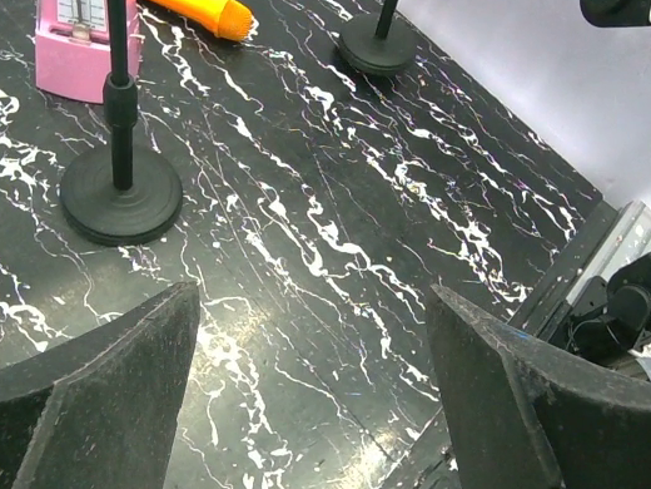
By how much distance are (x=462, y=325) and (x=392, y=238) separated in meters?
0.433

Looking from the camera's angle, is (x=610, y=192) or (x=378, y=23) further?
(x=610, y=192)

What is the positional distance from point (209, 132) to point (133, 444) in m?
0.475

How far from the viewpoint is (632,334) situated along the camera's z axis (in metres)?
0.473

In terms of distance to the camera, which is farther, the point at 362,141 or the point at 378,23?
the point at 378,23

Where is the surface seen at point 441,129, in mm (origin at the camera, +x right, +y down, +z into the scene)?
(157, -155, 663)

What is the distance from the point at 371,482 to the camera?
412 millimetres

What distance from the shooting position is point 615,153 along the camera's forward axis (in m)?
0.702

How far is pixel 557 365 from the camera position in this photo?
8.7cm

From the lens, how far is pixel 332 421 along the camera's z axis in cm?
42.6

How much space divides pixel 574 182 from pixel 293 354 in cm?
50.0

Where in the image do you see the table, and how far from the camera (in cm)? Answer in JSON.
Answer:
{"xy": [313, 307], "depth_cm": 47.3}

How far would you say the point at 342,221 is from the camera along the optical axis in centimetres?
53.4

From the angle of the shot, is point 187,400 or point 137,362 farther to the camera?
point 187,400

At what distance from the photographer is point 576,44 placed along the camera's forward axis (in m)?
0.658

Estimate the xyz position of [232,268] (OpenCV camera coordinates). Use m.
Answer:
(-0.088, 0.023, 0.465)

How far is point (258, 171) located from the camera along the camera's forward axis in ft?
1.742

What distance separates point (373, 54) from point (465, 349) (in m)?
0.611
